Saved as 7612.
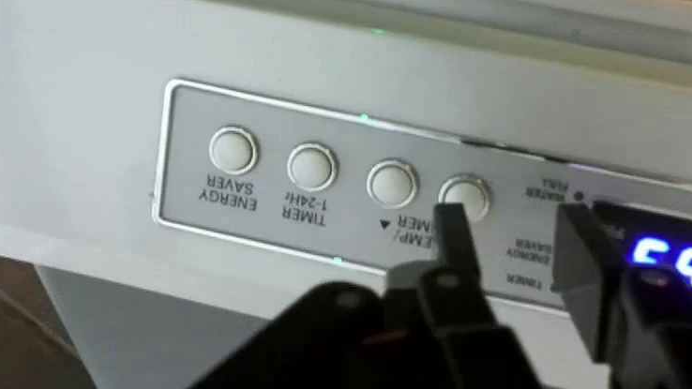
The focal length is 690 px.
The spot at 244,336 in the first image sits 0.277 m from the camera.
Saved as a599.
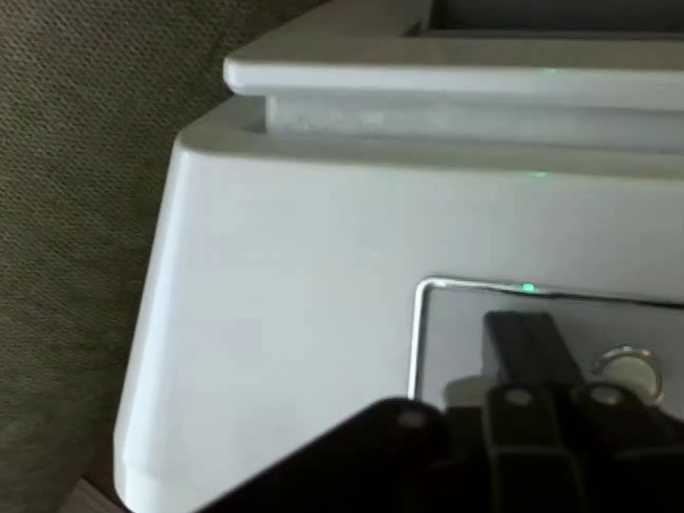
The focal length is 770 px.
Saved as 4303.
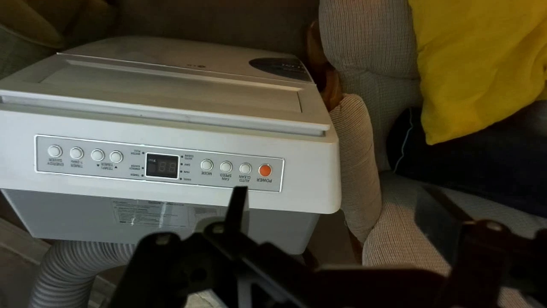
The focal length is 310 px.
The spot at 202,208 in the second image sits 0.204 m from the camera.
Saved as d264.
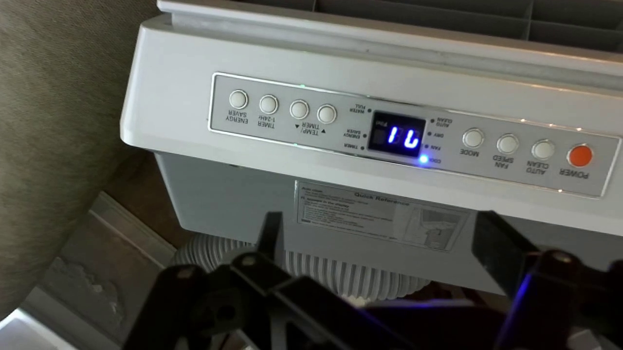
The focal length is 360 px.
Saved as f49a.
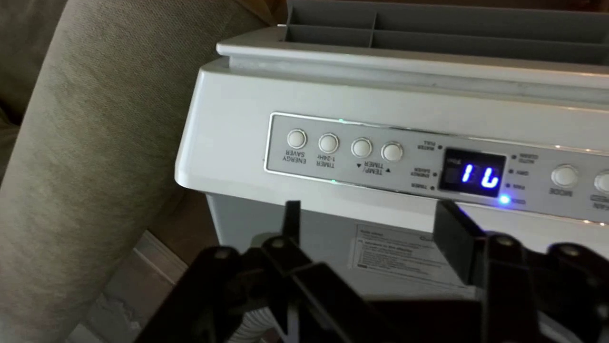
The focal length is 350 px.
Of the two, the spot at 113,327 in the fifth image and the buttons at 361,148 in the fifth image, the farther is the spot at 113,327 in the fifth image.
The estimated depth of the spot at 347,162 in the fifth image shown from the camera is 0.269 m.
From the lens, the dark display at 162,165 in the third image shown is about 0.410 m away.
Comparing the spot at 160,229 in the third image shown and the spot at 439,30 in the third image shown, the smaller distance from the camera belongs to the spot at 160,229 in the third image shown.
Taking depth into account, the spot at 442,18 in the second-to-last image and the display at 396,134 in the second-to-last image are 0.121 m apart.
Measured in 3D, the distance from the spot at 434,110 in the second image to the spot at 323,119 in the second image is 0.031 m.
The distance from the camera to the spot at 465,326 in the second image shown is 0.181 m.
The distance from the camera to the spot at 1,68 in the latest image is 0.810 m.
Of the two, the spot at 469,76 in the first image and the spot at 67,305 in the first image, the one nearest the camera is the spot at 469,76 in the first image.
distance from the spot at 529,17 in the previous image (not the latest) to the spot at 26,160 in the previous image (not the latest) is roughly 0.661 m
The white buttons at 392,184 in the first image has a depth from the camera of 0.211 m.
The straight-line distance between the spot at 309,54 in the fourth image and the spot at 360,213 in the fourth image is 0.151 m.
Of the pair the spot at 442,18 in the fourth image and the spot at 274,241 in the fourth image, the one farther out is the spot at 442,18 in the fourth image.
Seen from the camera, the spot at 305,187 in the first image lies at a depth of 0.217 m.
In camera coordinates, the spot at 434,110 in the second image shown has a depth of 0.194 m.
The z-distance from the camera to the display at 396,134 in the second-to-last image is 0.282 m.
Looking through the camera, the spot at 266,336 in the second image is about 0.199 m away.
